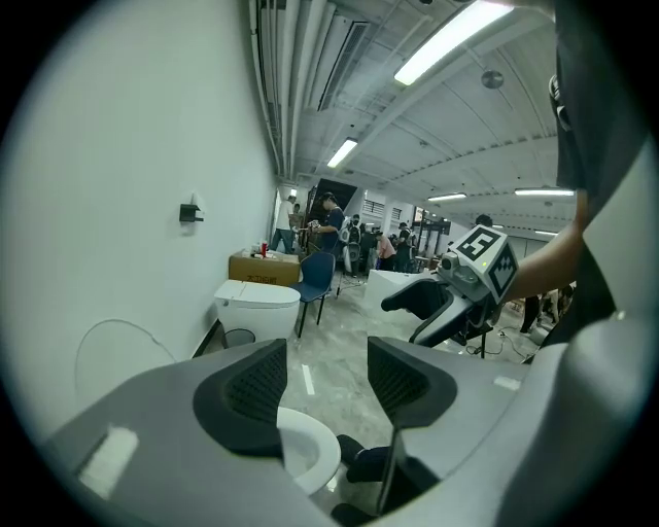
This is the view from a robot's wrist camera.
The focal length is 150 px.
The depth of point [236, 328] is 100.6 centimeters.
The z-distance from the camera to point [244, 250] is 192.0 centimeters.
Of the two, point [298, 341] and point [206, 318], the one nearest the camera is point [206, 318].
